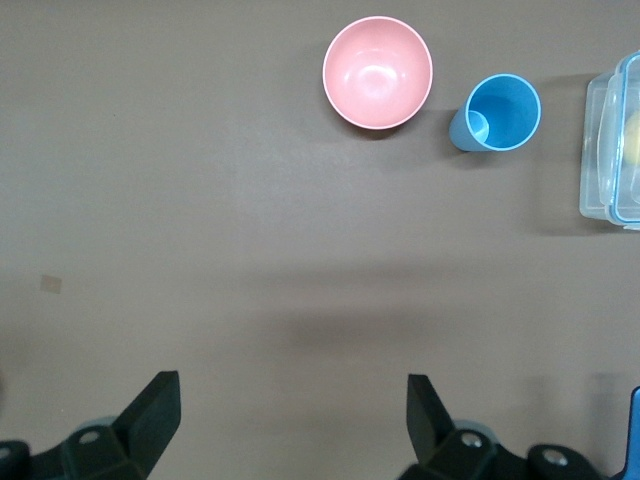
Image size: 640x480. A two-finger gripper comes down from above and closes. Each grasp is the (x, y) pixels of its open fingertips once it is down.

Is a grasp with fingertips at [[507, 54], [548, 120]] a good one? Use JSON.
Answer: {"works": false, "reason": "slips"}

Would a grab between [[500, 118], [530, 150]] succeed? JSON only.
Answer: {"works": true}

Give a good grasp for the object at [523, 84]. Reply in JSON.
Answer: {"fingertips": [[457, 99], [487, 159]]}

